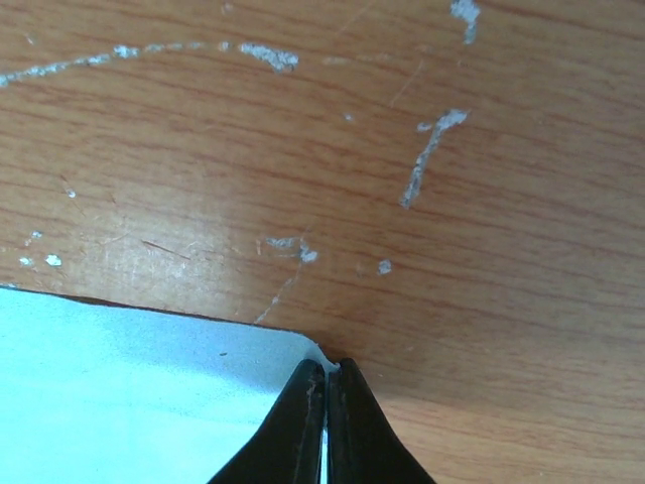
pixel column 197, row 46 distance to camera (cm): 7.0
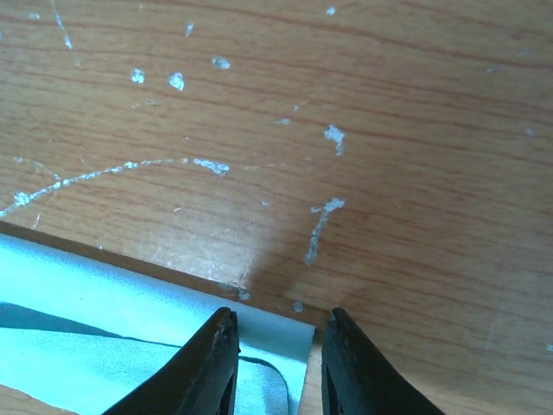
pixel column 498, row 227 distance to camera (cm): 8.0
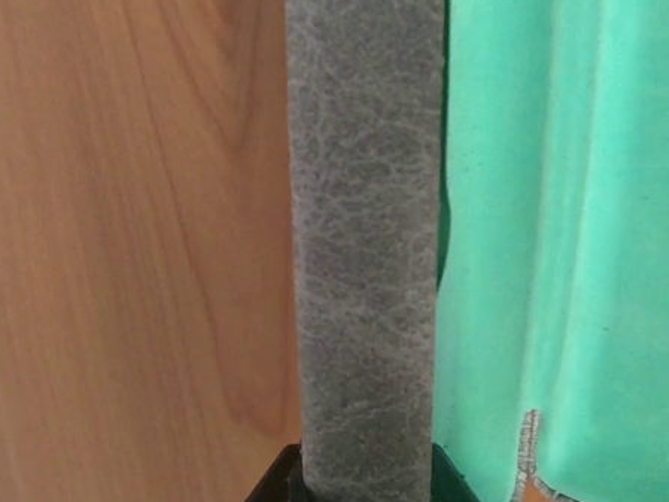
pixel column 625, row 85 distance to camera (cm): 11.5
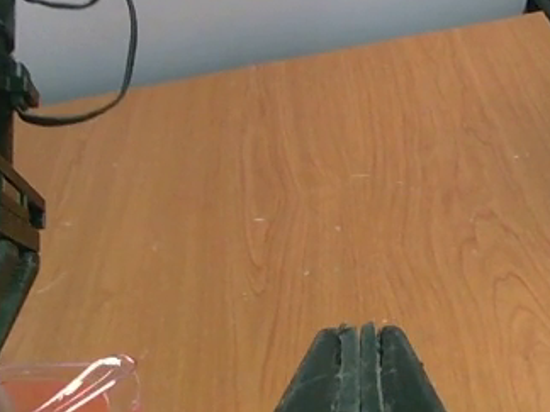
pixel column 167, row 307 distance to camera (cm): 52.2
